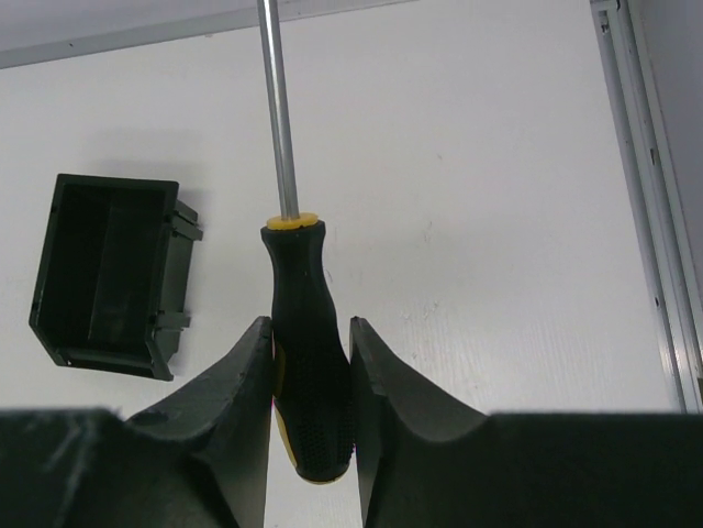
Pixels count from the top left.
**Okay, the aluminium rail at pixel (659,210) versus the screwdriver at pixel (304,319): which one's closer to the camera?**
screwdriver

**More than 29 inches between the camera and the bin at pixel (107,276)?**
no

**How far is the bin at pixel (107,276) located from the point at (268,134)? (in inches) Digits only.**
8.9

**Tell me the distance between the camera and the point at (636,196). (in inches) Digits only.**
19.0

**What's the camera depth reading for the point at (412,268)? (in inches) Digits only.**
18.4

